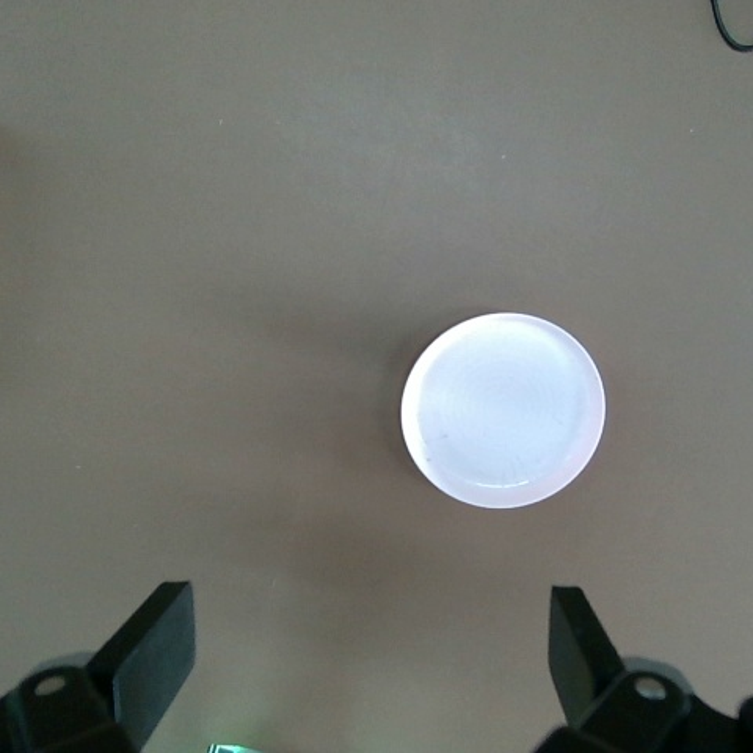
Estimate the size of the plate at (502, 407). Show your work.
Physical size ≈ 18.5 cm
Edge pixels: (412, 456), (594, 365)
Size in the image = √((594 − 412)² + (456 − 365)²) = 203 px
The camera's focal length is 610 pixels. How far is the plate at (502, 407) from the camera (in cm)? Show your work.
Depth = focal length × physical size ÷ size in the image = 610 × 18.5 ÷ 203 = 55.6 cm
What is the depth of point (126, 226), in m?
0.53
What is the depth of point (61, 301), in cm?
54.8
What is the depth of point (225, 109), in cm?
51.0
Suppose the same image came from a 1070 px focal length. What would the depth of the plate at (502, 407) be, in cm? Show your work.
Depth = focal length × physical size ÷ size in the image = 1070 × 18.5 ÷ 203 = 97.5 cm
